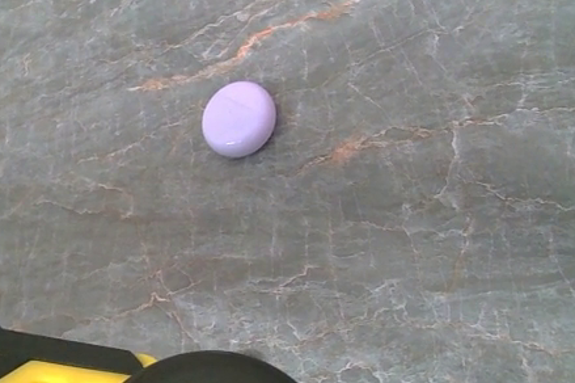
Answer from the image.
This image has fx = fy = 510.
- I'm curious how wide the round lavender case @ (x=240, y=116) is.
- My estimate is 0.048 metres.
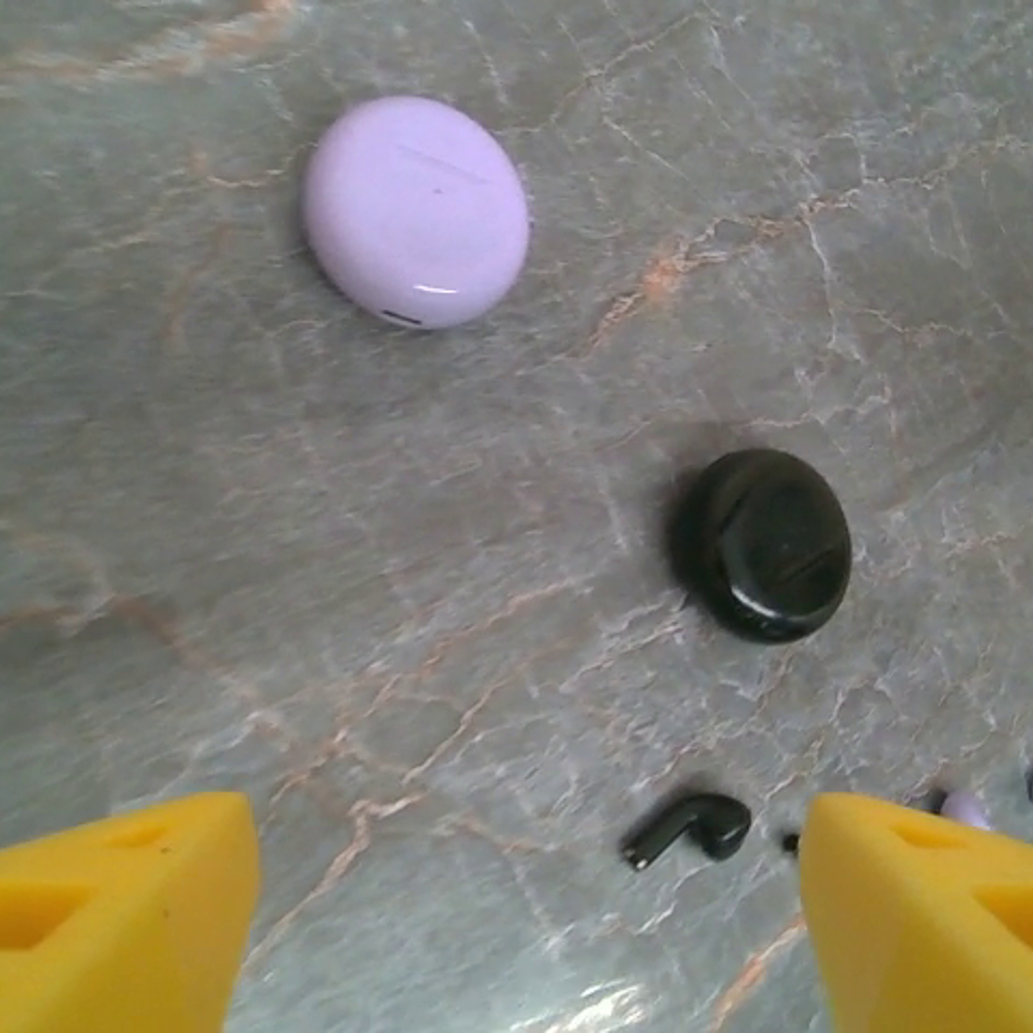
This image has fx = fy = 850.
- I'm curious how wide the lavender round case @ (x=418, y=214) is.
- My estimate is 0.048 metres.
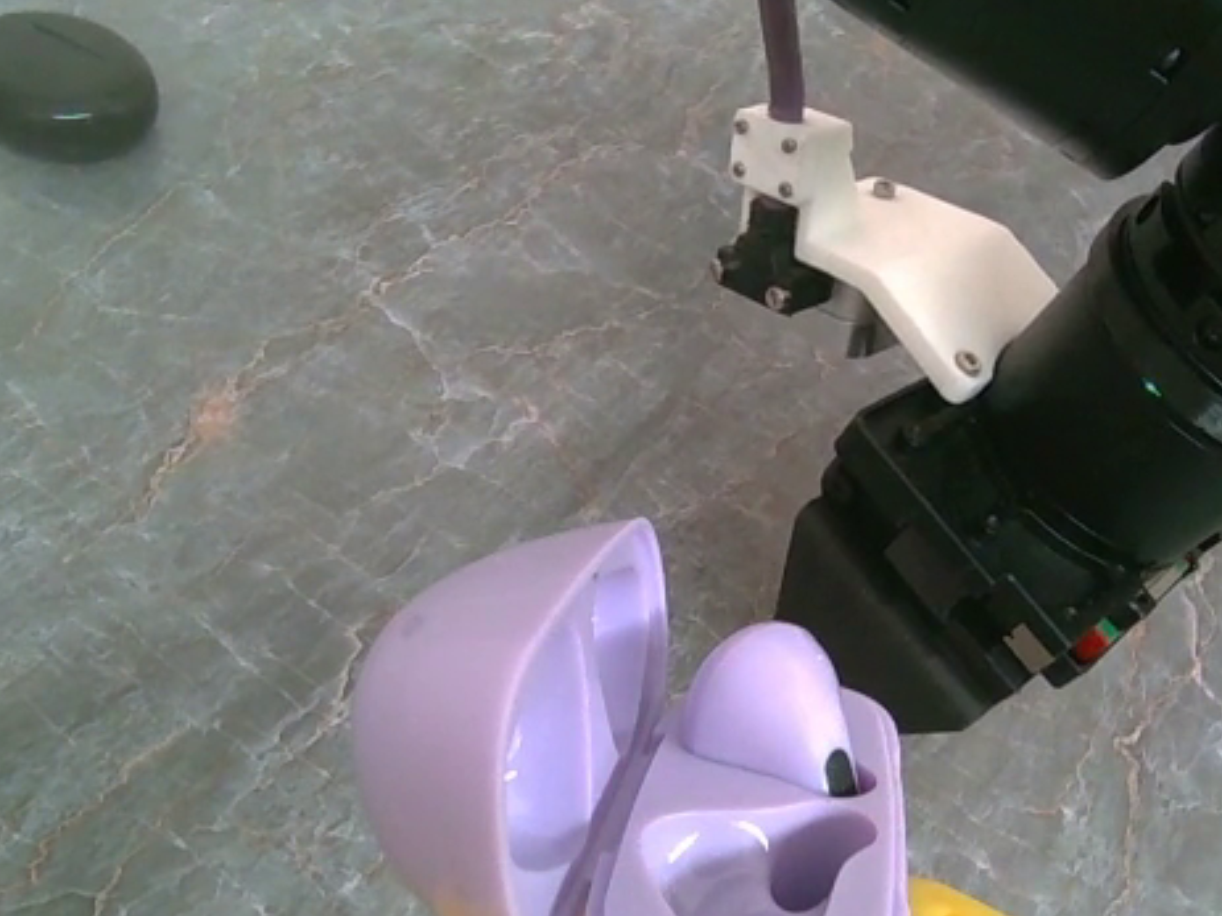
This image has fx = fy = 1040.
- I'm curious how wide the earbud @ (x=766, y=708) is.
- My estimate is 0.012 metres.
